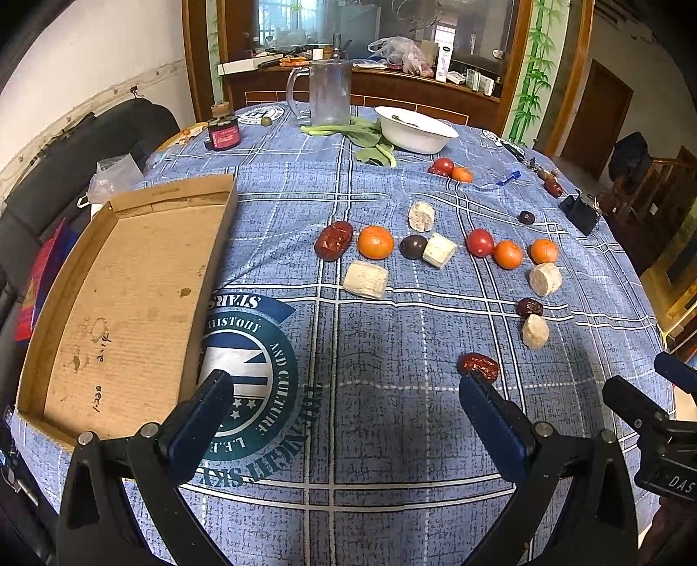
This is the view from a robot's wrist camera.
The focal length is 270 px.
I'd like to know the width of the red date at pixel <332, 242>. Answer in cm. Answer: For the red date at pixel <332, 242>, the width is 2.7 cm.
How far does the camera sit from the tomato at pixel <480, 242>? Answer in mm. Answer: The depth of the tomato at pixel <480, 242> is 247 mm.
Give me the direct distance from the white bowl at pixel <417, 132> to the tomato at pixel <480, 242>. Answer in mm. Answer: Going straight from the white bowl at pixel <417, 132> to the tomato at pixel <480, 242> covers 224 mm.
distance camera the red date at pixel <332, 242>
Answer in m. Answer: The red date at pixel <332, 242> lies at roughly 0.228 m from the camera.
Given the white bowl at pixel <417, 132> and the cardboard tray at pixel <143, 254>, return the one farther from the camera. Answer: Of the white bowl at pixel <417, 132> and the cardboard tray at pixel <143, 254>, the one sitting further away is the white bowl.
